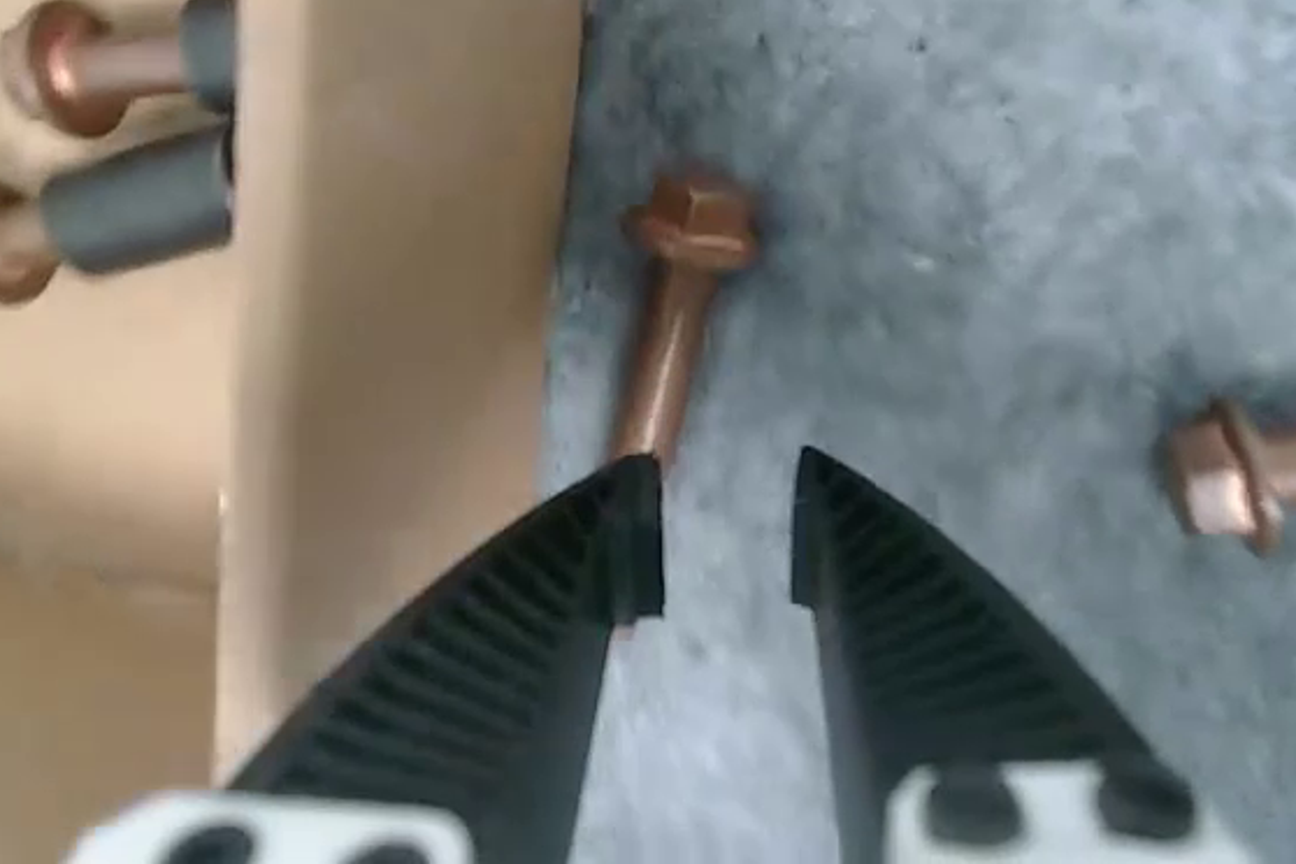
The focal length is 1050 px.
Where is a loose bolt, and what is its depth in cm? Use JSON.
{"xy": [674, 310], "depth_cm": 14.6}
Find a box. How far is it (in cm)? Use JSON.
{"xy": [400, 261], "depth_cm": 11.5}
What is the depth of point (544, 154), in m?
0.148
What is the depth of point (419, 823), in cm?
7.3
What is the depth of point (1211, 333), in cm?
14.1
